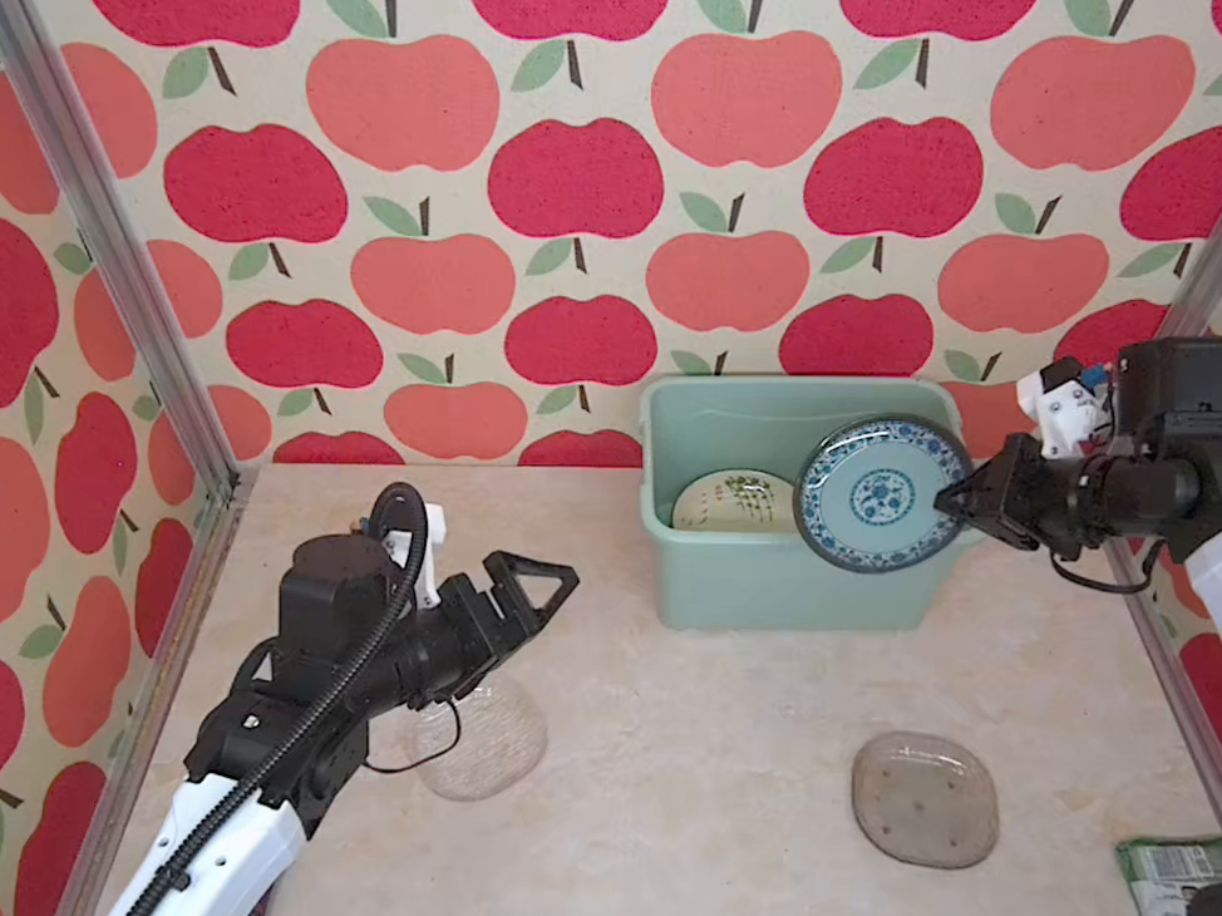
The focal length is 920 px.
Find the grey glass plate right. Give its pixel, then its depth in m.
(921, 797), 0.941 m
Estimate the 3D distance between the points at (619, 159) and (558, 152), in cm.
6.3
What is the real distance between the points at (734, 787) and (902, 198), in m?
0.656
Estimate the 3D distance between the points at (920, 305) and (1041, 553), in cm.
51.0
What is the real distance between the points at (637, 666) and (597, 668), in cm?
4.6
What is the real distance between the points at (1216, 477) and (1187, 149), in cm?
62.4
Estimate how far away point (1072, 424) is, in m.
0.695
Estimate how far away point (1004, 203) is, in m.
0.994
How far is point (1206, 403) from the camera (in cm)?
56.8
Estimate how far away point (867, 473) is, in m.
0.801
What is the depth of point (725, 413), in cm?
109.8
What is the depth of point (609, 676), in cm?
103.9
